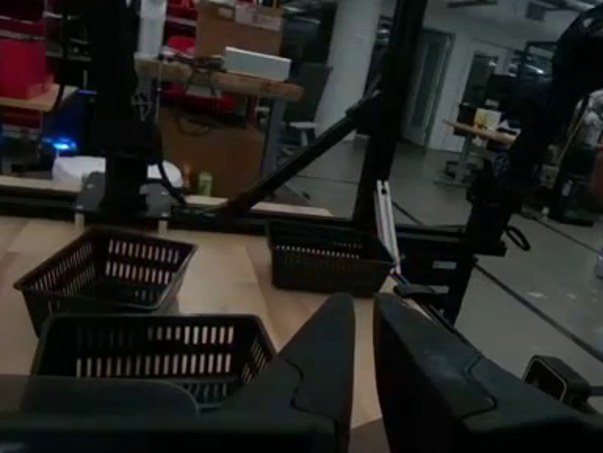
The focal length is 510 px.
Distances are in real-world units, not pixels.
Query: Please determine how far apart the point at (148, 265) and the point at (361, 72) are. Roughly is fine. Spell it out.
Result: one hundred fifty-six inches
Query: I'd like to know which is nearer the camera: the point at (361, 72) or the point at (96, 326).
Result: the point at (96, 326)
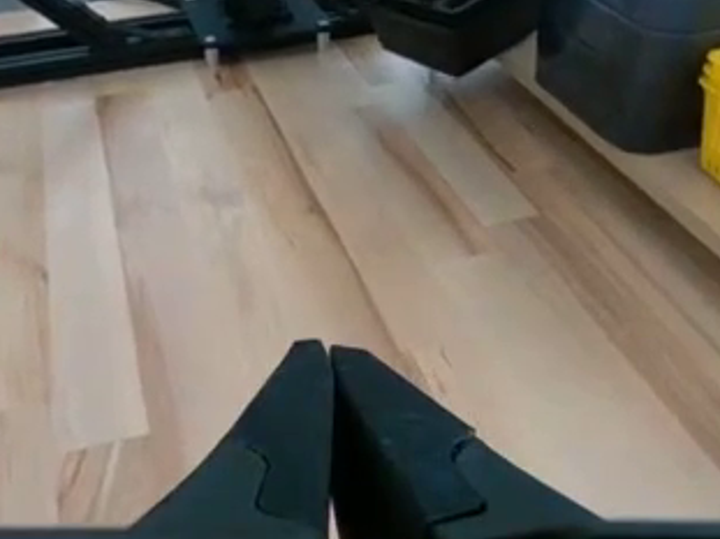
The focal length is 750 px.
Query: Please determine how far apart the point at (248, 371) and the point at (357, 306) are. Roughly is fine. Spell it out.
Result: three inches
